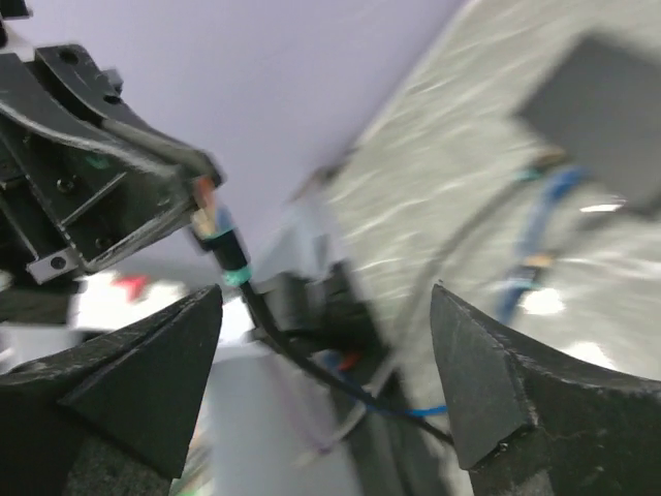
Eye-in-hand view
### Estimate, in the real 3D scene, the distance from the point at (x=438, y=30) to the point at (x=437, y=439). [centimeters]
53.2 cm

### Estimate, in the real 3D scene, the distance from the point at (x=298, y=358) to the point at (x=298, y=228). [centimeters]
54.7 cm

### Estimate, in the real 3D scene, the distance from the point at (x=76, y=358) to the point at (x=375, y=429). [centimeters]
44.9 cm

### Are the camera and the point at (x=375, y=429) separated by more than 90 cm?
No

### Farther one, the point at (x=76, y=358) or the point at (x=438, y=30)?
The point at (x=438, y=30)

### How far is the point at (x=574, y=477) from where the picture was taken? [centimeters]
6.2 cm

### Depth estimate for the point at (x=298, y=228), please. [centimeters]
70.7 cm

